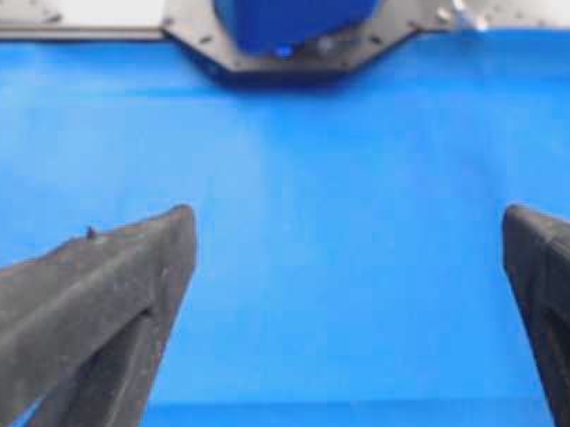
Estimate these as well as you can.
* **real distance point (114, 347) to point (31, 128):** 526 mm
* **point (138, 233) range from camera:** 144 mm
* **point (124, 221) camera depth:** 580 mm
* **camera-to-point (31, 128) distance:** 640 mm
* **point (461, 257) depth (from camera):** 553 mm
